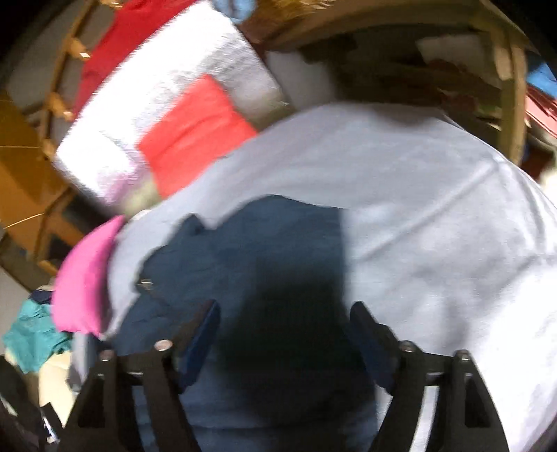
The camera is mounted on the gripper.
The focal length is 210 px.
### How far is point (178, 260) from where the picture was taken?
Around 30.5 cm.

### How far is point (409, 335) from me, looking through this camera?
Around 14.7 cm.

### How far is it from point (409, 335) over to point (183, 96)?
Around 88.7 cm.

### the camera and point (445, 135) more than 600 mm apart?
No.

